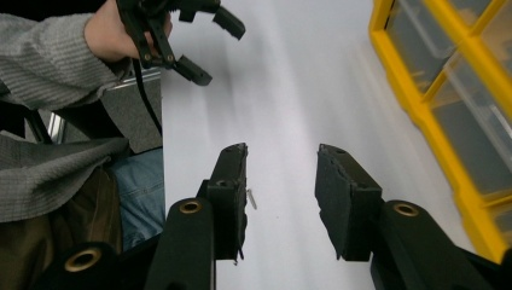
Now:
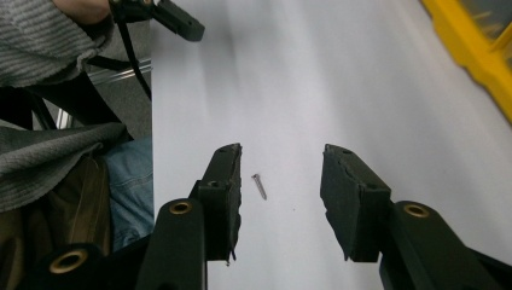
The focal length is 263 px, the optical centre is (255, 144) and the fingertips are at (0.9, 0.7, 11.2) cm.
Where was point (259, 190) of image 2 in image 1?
[250, 201]
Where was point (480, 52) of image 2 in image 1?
[414, 102]
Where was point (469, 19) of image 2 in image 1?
[408, 76]
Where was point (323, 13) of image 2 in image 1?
[303, 59]
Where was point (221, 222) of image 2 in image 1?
[229, 222]
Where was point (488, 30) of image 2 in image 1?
[420, 86]
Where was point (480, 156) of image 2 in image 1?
[413, 179]
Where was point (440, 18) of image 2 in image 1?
[390, 72]
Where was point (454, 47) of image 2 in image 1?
[399, 95]
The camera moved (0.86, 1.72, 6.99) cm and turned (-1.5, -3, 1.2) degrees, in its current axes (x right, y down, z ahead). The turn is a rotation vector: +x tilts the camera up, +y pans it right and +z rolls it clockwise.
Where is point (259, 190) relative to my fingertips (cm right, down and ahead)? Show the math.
Match in image 1: (250, 201)
Lens distortion: small
With the camera's turn undone = (250, 201) rotated by (1.5, 3, -1.2) degrees = (265, 194)
Disparity in x = 265 - 259 = 6 px, too small to triangulate
Depth by eye ≈ 24.1 cm
Right of the camera = (x - centre x) · depth / focal length = (259 - 255) · 24.1 / 263 = 0.4 cm
Down from the camera = (y - centre y) · depth / focal length = (190 - 144) · 24.1 / 263 = 4.2 cm
Offset = (right, down, depth) - fingertips = (0.4, 4.2, 24.1) - (0.9, 0.7, 11.2) = (-0.5, 3.5, 12.9) cm
Would the fingertips close on that exact spot? no
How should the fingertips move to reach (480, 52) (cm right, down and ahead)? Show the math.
Match in image 1: (414, 102)
Lens distortion: small
With the camera's turn undone = (414, 102) rotated by (1.5, 3, -1.2) degrees = (433, 90)
Disparity in x = 433 - 480 = -47 px
Pixels from centre = 433 - 255 = 178 px
Depth = (focal length · move right - pixels from centre · move ahead) / disparity = (263 · 0.86 - 178 · 6.99) / (-47) = (226.18 - 1244.22) / (-47) = -1018.04 / (-47) = 21.7 cm
Right of the camera = (x - centre x) · depth / focal length = (480 - 255) · 21.7 / 263 = 18.6 cm
Down from the camera = (y - centre y) · depth / focal length = (52 - 144) · 21.7 / 263 = -7.6 cm
Offset = (right, down, depth) - fingertips = (18.6, -7.6, 21.7) - (0.9, 0.7, 11.2) = (17.7, -8.3, 10.5) cm
Would the fingertips close on that exact spot? no
